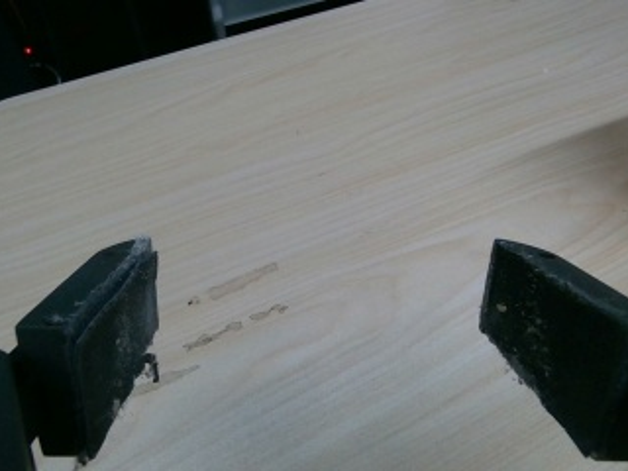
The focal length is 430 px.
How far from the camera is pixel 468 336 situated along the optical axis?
0.667 ft

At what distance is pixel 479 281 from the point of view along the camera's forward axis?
22.4cm

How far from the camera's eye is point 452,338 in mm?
203

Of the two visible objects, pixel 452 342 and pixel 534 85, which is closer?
pixel 452 342

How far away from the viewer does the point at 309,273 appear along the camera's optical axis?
0.232m

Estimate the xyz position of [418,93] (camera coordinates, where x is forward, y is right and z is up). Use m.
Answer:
(0.348, 0.084, 0.114)

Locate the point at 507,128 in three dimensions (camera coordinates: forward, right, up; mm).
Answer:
(311, 136, 76)

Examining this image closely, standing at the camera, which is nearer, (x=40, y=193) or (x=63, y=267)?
(x=63, y=267)

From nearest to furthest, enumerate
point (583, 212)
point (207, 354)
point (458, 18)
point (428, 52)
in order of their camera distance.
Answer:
1. point (207, 354)
2. point (583, 212)
3. point (428, 52)
4. point (458, 18)

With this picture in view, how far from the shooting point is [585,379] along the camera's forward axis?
0.077 m

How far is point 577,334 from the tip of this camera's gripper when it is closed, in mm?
59

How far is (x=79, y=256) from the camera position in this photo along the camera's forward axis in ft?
0.812

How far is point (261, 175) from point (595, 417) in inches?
9.49

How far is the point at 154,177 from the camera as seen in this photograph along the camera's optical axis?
295 millimetres

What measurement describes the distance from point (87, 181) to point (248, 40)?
0.238m

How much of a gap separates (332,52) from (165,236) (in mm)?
256

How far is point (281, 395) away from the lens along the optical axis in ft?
0.615

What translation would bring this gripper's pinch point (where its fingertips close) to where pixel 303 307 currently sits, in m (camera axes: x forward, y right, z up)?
(0.104, -0.007, -0.029)

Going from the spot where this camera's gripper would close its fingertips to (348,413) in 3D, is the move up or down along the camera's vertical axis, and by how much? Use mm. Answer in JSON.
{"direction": "down", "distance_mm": 68}

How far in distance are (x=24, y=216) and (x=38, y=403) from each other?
0.262 meters

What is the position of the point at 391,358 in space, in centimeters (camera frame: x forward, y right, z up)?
(19.8, 3.5, -5.6)

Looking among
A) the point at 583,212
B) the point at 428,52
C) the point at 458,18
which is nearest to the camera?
the point at 583,212

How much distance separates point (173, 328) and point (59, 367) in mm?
155

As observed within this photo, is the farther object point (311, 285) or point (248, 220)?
point (248, 220)

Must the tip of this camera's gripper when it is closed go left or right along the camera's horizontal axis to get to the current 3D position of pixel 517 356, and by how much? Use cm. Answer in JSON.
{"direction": "right", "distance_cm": 4.2}

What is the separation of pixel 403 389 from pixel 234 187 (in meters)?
0.166

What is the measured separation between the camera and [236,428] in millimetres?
178
